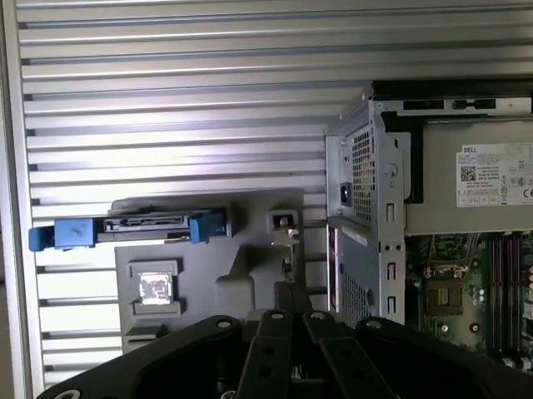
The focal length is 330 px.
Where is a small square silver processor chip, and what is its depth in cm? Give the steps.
Position in the image: (156, 284)
Edge pixels: (139, 288), (171, 288)
Apparent span = 171 - 139 = 32 px
Real span ≈ 3.6 cm
Distance = focal length · real span / apparent span = 330 · 3.6 / 32 = 37.1 cm
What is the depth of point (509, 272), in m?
0.366
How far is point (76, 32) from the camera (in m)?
0.366
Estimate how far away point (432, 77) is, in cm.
37.0
